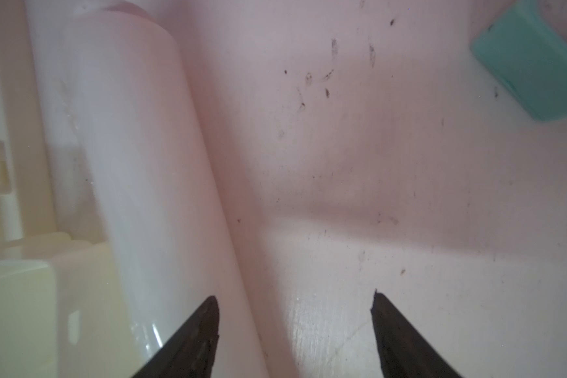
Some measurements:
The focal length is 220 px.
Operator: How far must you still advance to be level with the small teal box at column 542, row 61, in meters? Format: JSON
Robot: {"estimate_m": 0.057}
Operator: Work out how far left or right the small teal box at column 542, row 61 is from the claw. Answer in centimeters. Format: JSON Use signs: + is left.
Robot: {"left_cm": -11.7}
